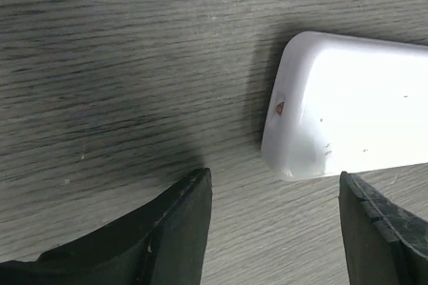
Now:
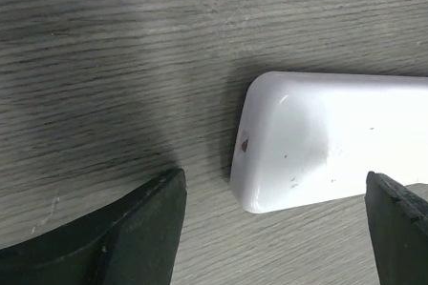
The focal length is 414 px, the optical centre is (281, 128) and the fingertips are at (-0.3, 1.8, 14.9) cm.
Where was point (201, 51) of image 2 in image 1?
[234, 4]
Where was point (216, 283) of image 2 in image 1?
[237, 259]
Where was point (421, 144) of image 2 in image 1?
out of view
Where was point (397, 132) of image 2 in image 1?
out of view
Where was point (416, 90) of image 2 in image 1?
out of view
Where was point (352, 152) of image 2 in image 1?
[383, 120]
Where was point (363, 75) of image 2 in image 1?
[395, 42]
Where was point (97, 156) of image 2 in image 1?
[125, 112]
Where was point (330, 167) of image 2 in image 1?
[362, 135]
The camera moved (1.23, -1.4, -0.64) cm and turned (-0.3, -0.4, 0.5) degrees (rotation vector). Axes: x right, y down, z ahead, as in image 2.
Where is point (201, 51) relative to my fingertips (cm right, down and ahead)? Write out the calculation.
Same point in image 1: (234, 4)
Lens distortion: small
Without the rotation = (234, 4) rotated by (0.3, 0.4, -0.5) degrees = (236, 2)
Disparity in y = 2 - 51 = -49 px
Pixels from centre = 2 - 128 = -126 px
Depth = (focal length * move down - pixels from centre * move ahead) / disparity = (414 * (-1.4) - (-126) * (-0.64)) / (-49) = (-579.6 - 80.64) / (-49) = -660.24 / (-49) = 13.5 cm
Right of the camera = (x - centre x) * depth / focal length = (201 - 281) * 13.5 / 414 = -2.6 cm
Down from the camera = (y - centre y) * depth / focal length = (51 - 128) * 13.5 / 414 = -2.5 cm
From the fingertips = (right, down, depth) - fingertips = (-2.6, -2.5, 13.5) - (-0.3, 1.8, 14.9) = (-2.3, -4.3, -1.4) cm
Is that point where the fingertips would close? no
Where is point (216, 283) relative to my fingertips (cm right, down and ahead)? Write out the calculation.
Same point in image 1: (237, 259)
Lens distortion: small
Without the rotation = (237, 259) rotated by (0.3, 0.4, -0.5) degrees = (241, 257)
Disparity in y = 257 - 283 = -26 px
Pixels from centre = 257 - 128 = 129 px
Depth = (focal length * move down - pixels from centre * move ahead) / disparity = (414 * (-1.4) - 129 * (-0.64)) / (-26) = (-579.6 - (-82.56)) / (-26) = -497.04 / (-26) = 19.1 cm
Right of the camera = (x - centre x) * depth / focal length = (216 - 281) * 19.1 / 414 = -3.0 cm
Down from the camera = (y - centre y) * depth / focal length = (283 - 128) * 19.1 / 414 = 7.2 cm
From the fingertips = (right, down, depth) - fingertips = (-3.0, 7.2, 19.1) - (-0.3, 1.8, 14.9) = (-2.7, 5.4, 4.2) cm
Is that point where the fingertips would close? no
